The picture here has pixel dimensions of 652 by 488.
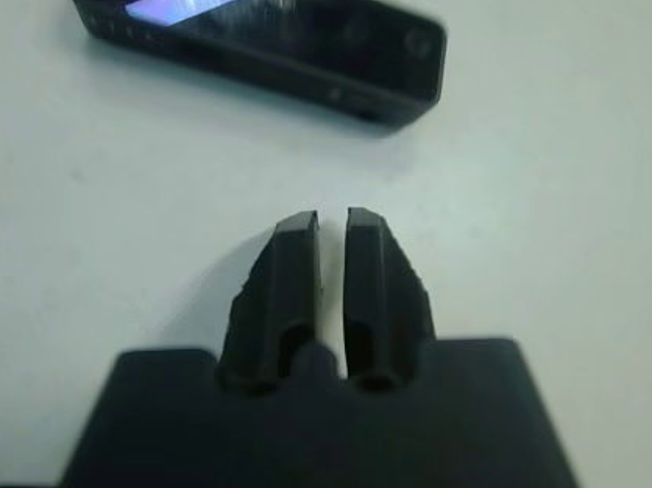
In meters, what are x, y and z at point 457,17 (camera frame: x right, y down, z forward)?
(0.045, -0.077, 0.157)

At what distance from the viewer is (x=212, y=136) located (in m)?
0.13

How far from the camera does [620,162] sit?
167 mm

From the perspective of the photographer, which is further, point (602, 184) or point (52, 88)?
point (602, 184)

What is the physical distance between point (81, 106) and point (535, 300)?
0.15 meters

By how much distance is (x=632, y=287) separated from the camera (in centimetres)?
16.2

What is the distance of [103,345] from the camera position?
114 mm

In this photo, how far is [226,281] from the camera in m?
0.12

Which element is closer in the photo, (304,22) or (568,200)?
(304,22)

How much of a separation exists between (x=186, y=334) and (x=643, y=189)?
166 millimetres

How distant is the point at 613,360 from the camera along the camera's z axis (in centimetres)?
15.7

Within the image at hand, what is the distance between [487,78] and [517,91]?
1.2 centimetres

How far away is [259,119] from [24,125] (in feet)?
0.20

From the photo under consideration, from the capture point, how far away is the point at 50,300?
0.11 metres

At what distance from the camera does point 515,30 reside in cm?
16.2

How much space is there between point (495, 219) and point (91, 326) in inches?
4.81

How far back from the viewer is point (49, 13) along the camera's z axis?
125mm

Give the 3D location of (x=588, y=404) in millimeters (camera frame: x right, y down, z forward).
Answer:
(87, 53, 152)

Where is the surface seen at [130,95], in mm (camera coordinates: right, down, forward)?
(-54, -41, 128)

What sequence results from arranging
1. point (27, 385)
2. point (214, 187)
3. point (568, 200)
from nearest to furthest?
1. point (27, 385)
2. point (214, 187)
3. point (568, 200)

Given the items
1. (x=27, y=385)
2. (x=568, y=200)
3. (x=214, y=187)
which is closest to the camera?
(x=27, y=385)

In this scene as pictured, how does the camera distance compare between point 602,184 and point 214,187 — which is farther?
point 602,184

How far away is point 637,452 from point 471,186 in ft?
0.35
